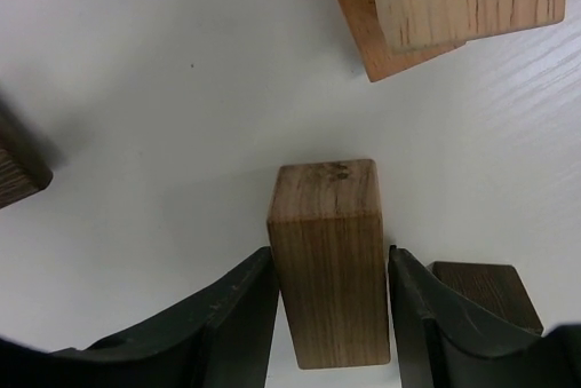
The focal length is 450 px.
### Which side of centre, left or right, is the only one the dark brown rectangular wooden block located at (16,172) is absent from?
Right

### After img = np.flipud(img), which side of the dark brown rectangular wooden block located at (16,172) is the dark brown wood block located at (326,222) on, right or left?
Right

